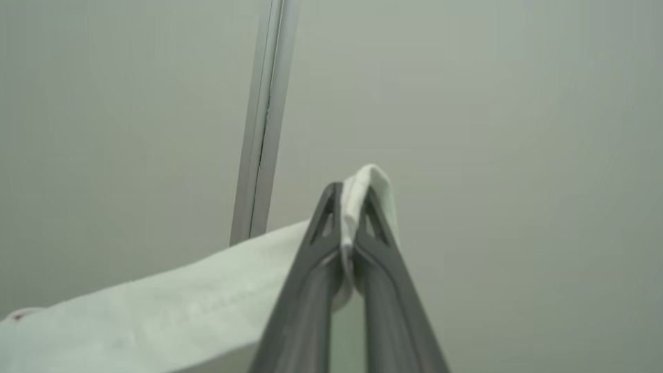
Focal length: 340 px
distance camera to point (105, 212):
0.72 m
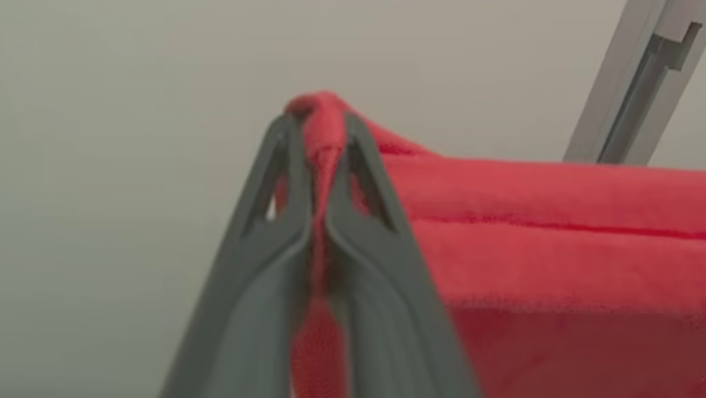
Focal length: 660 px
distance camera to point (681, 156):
0.47 m
